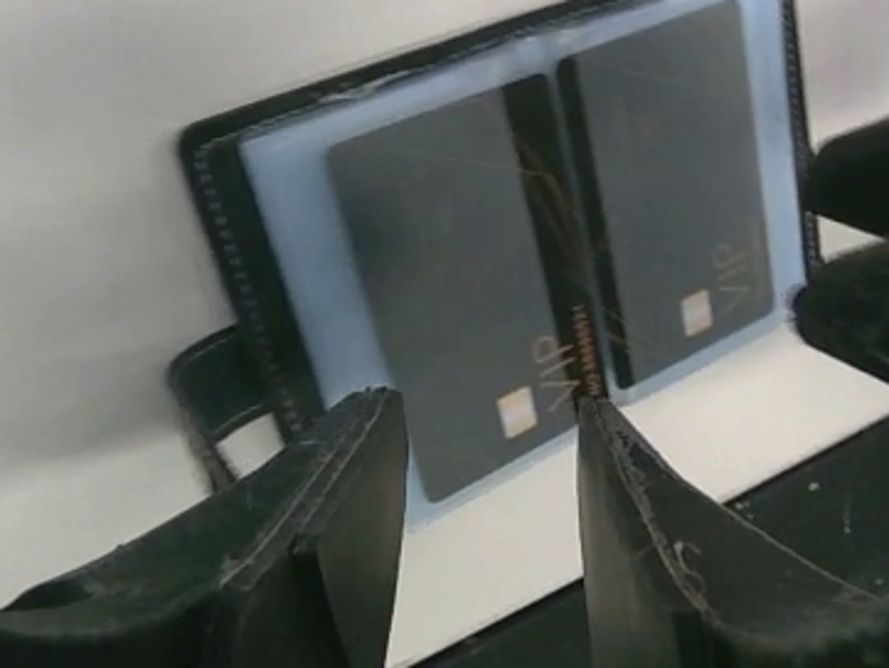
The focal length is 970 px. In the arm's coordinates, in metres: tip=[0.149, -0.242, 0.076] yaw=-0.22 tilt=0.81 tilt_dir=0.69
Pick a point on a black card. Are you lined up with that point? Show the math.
Black card: pixel (661, 114)
Where the gripper would land, going straight down: (341, 313)
Gap right in the picture ≈ 0.081 m
Gap up in the picture ≈ 0.037 m
Picture right, in the arm's axes = (cos(yaw), sin(yaw)) = (cos(-0.22), sin(-0.22)) = (0.976, -0.218)
Picture up, in the arm's axes = (-sin(yaw), cos(yaw)) = (0.218, 0.976)
Move = gap right * picture right + gap up * picture up = 0.081 * (0.976, -0.218) + 0.037 * (0.218, 0.976) = (0.087, 0.018) m
New position = tip + move = (0.149, -0.242) + (0.087, 0.018) = (0.236, -0.224) m
Distance to move = sqrt(0.087^2 + 0.018^2) = 0.089 m
Lined up (within 0.02 m)? 0.089 >= 0.02, so no
